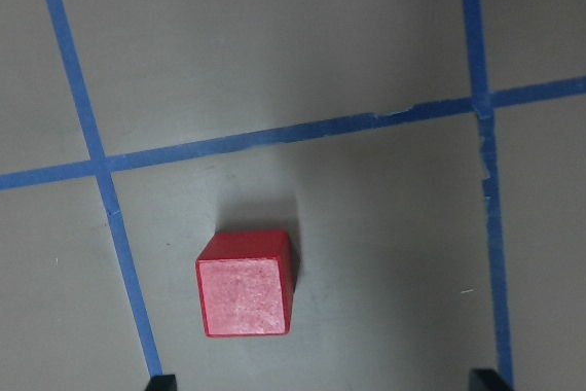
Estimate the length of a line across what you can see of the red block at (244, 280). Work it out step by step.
Real size ≈ 6.2 cm
Endpoints: (242, 232), (247, 334)
Apparent size = sqrt((247 - 242)^2 + (334 - 232)^2) = 102 px
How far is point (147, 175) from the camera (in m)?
0.303
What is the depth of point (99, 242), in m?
0.317
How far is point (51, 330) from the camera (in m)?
0.337
